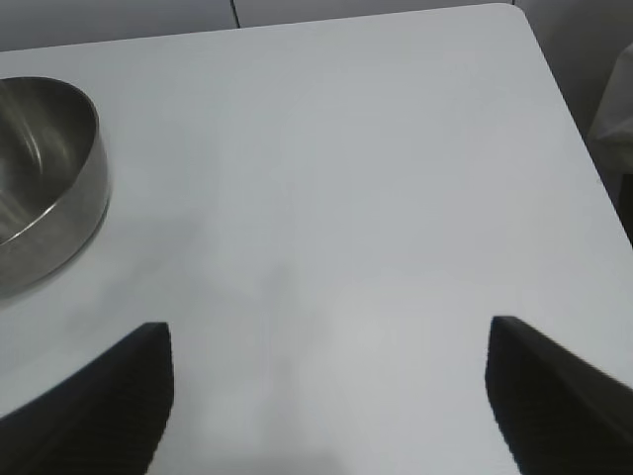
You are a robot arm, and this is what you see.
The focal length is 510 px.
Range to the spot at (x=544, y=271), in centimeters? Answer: The camera sees the spot at (x=544, y=271) at a depth of 38.4 cm.
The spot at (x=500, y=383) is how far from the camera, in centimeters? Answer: The spot at (x=500, y=383) sits 11.4 cm from the camera.
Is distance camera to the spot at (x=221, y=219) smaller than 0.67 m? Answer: Yep.
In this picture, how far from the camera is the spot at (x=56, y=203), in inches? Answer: The distance between the lens and the spot at (x=56, y=203) is 14.0 in.
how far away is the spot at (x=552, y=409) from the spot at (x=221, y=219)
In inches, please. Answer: Between the spot at (x=221, y=219) and the spot at (x=552, y=409), the distance is 14.5 in.
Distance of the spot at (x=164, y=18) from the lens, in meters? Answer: The z-distance from the camera to the spot at (x=164, y=18) is 0.673 m.
